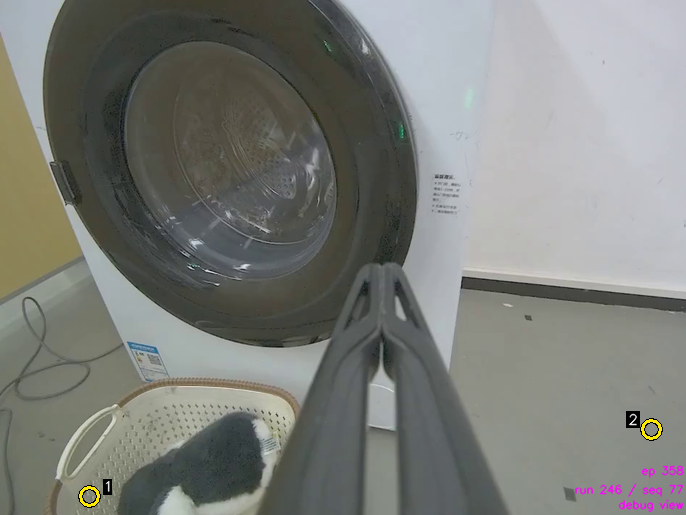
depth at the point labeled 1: 49.1 centimeters
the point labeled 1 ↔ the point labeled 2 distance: 92.2 centimeters
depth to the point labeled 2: 59.9 centimeters
